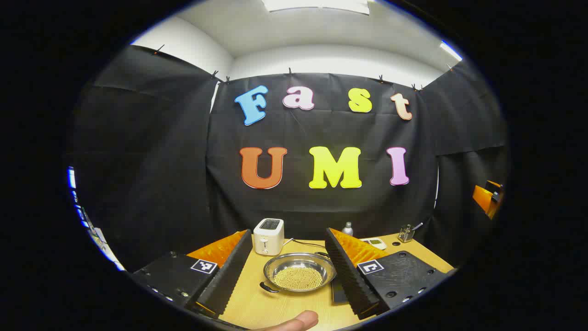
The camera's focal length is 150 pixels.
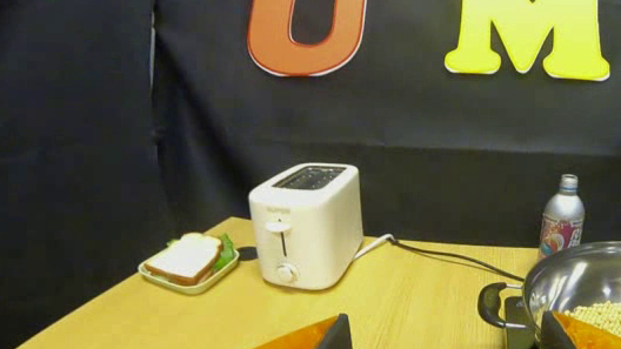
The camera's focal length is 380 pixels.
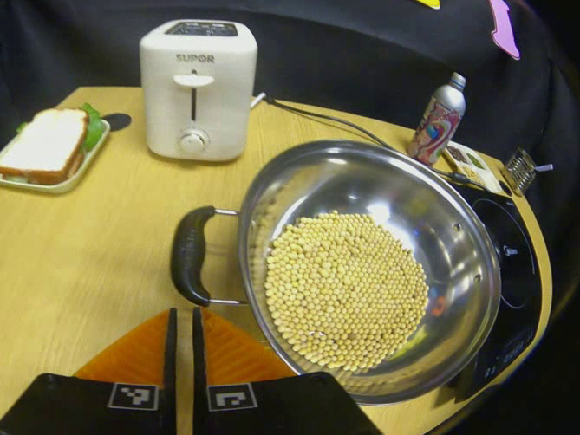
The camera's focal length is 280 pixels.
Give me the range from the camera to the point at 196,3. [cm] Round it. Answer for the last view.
35 cm
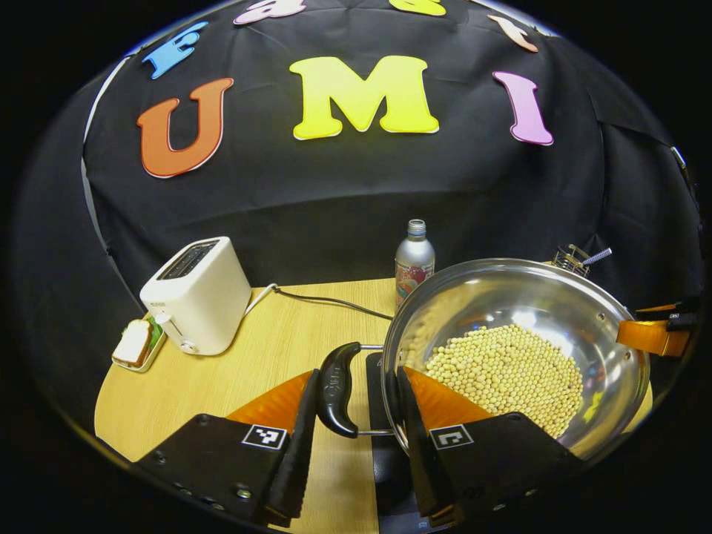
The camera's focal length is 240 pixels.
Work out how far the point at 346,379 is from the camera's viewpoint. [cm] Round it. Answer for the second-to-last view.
18 cm
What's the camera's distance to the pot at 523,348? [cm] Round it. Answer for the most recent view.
19 cm
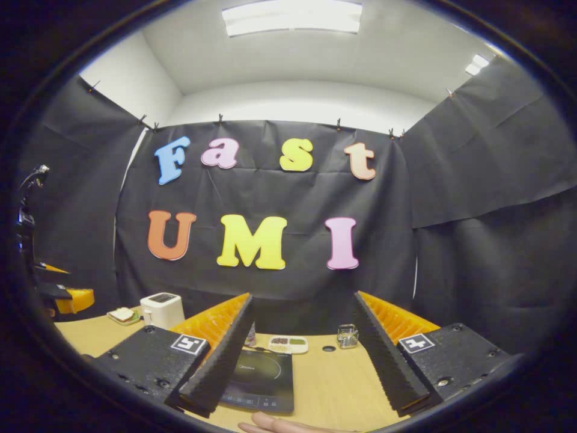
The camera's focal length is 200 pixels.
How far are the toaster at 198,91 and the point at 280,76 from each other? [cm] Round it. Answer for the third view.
37 cm
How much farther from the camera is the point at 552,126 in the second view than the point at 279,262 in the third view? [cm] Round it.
39 cm
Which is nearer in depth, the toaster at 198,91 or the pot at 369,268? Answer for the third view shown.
the toaster
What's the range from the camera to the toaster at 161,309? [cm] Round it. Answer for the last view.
59 cm
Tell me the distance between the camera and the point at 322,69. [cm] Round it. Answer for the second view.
76 cm
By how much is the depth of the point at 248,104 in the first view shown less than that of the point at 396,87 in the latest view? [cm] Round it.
95 cm
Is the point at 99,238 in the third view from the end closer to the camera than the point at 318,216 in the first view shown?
yep
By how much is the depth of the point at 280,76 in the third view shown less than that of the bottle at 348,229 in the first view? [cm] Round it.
9 cm
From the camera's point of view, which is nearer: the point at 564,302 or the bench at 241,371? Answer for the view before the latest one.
the point at 564,302
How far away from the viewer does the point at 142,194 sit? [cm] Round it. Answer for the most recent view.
106 cm
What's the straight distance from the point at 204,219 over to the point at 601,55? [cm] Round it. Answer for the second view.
101 cm
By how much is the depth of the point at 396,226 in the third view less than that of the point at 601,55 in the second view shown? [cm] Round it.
25 cm
